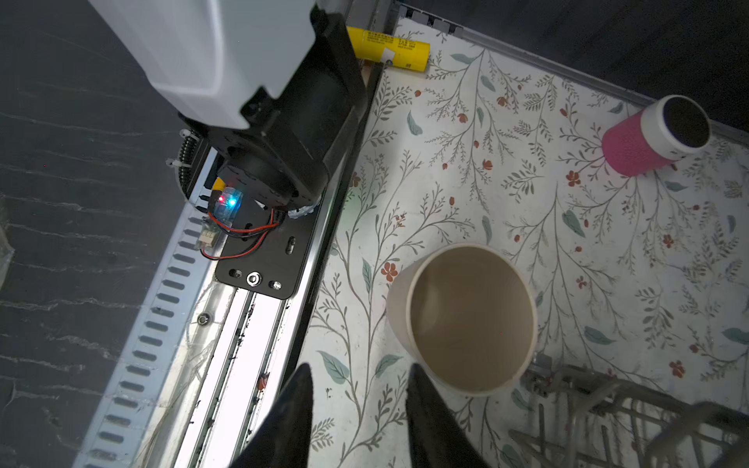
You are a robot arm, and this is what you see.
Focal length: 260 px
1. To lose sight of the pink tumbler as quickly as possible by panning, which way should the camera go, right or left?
left
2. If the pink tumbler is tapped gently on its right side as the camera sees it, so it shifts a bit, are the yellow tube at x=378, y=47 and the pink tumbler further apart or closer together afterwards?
closer together
